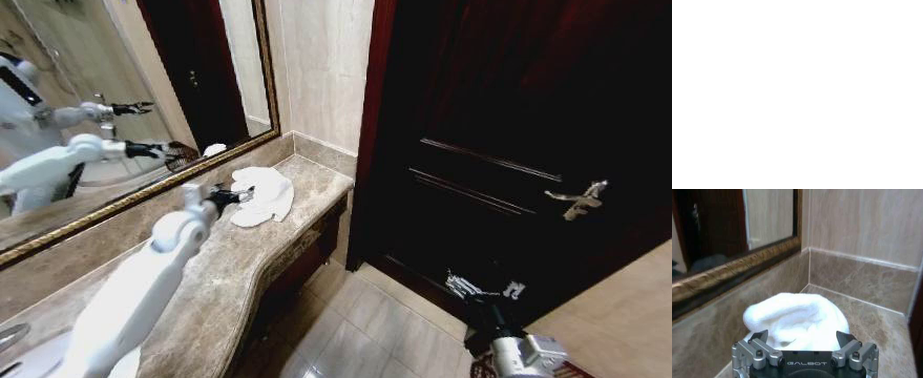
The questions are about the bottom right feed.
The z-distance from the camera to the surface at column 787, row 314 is 27.7cm.
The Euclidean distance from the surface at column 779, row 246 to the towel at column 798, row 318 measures 19.8cm.
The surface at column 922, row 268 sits 44.0cm from the camera.
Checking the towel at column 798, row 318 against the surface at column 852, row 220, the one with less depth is the towel at column 798, row 318.
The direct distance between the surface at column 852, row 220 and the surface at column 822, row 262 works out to 15.8cm.
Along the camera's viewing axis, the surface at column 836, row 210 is 53.4cm out.
